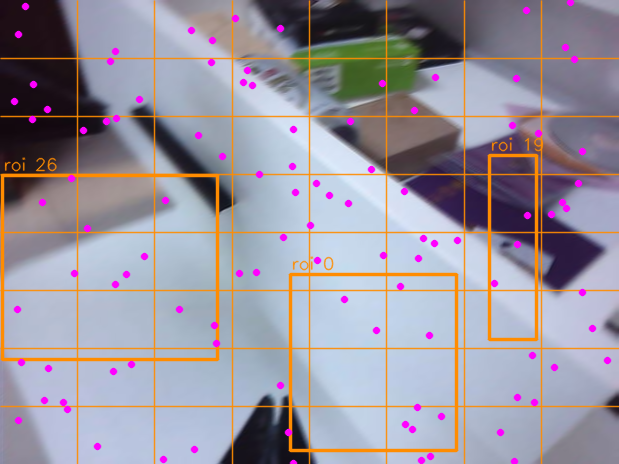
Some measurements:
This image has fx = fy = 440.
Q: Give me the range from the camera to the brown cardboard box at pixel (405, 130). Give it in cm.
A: 40.2
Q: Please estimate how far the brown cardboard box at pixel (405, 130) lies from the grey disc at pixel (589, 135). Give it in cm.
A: 20.6
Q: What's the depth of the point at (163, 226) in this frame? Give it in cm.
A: 58.0
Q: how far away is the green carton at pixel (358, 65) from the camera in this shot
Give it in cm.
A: 46.6
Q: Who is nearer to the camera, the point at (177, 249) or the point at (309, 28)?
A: point at (309, 28)
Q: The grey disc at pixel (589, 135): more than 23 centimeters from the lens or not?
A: Yes.
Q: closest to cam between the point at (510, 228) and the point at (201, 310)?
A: point at (510, 228)
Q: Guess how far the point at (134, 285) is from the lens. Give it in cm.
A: 51.0
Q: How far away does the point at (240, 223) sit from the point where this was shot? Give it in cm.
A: 33.4
